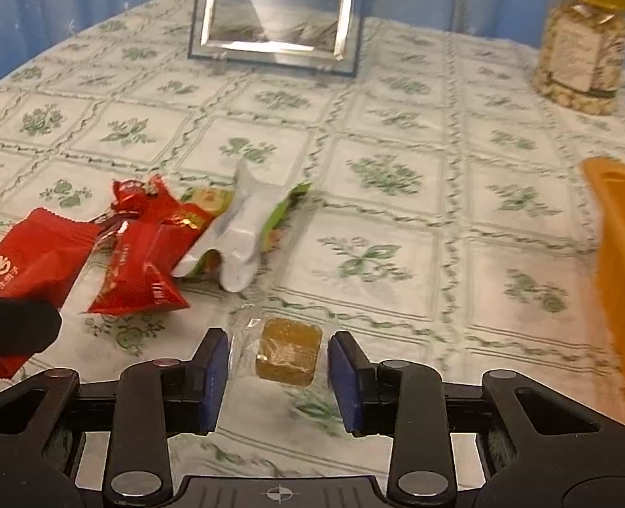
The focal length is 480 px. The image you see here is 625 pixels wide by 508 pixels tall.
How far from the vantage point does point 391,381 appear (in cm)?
10.0

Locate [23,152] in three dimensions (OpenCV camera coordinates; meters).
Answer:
(-0.232, -0.079, 0.340)

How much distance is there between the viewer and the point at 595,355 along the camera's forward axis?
0.727 feet

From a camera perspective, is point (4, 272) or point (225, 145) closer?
point (4, 272)

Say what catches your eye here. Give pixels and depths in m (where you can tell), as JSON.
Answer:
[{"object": "clear-wrapped amber candy", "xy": [285, 352]}, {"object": "silver-green wrapper", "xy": [244, 231], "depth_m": 0.251}, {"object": "red snack packet", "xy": [31, 276], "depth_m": 0.142}]

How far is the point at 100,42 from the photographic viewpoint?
0.533 metres

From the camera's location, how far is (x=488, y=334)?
232 millimetres

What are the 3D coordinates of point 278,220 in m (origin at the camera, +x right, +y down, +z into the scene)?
(-0.020, -0.020, 0.291)

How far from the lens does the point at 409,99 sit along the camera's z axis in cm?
42.8

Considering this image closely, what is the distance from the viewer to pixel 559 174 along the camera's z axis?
0.345 meters

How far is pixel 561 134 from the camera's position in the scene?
1.318 ft

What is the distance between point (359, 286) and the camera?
0.837 ft

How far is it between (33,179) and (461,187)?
0.306m

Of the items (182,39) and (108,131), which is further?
(182,39)

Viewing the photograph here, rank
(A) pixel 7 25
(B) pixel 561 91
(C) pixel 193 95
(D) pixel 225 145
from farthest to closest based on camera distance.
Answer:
(A) pixel 7 25 > (B) pixel 561 91 > (C) pixel 193 95 > (D) pixel 225 145

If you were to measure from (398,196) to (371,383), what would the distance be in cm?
22.9

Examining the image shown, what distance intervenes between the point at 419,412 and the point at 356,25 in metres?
0.420

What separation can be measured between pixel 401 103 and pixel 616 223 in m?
0.263
